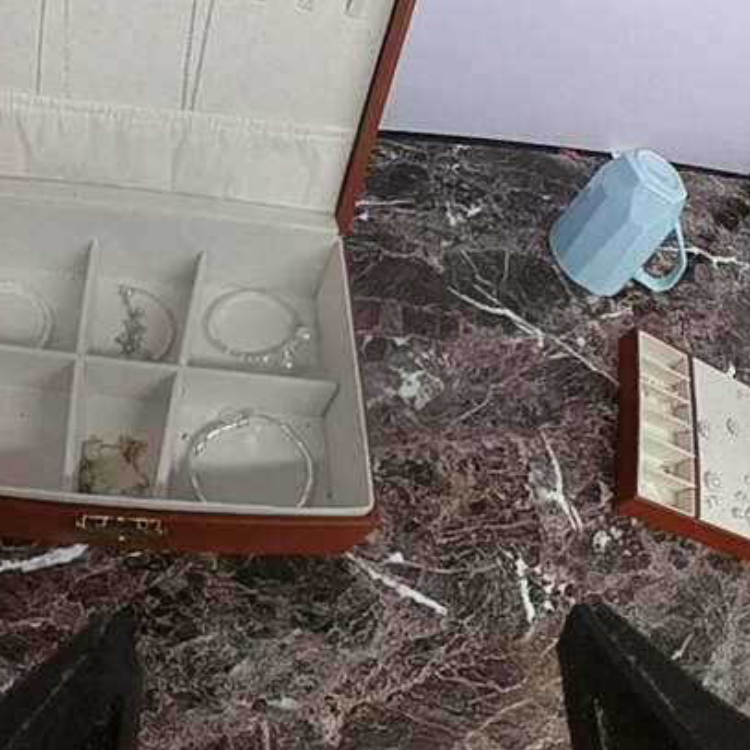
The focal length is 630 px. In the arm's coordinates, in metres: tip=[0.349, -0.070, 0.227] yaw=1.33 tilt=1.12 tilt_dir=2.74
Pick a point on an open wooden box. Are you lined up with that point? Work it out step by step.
Open wooden box: pixel (133, 522)
Going straight down, the gripper lands at: (212, 705)
Error right in the image ~ -0.044 m
Error up in the image ~ 0.071 m
Image right, in the arm's axes = (cos(yaw), sin(yaw)) = (cos(1.33), sin(1.33)) = (0.238, 0.971)
Image up, in the arm's axes = (-sin(yaw), cos(yaw)) = (-0.971, 0.238)
Move = error right * image right + error up * image up = -0.044 * (0.238, 0.971) + 0.071 * (-0.971, 0.238) = (-0.079, -0.026) m
New position = tip + move = (0.349, -0.070) + (-0.079, -0.026) = (0.270, -0.096) m
Length of the move = sqrt((-0.079)**2 + (-0.026)**2) = 0.083 m
Lined up (within 0.02 m)? 0.083 >= 0.02, so no
